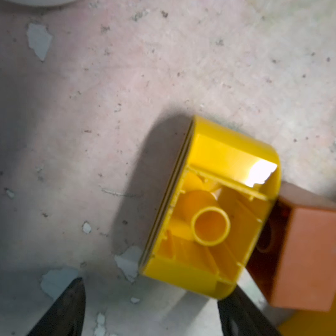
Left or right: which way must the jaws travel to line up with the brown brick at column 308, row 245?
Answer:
right
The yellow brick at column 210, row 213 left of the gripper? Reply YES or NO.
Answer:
NO
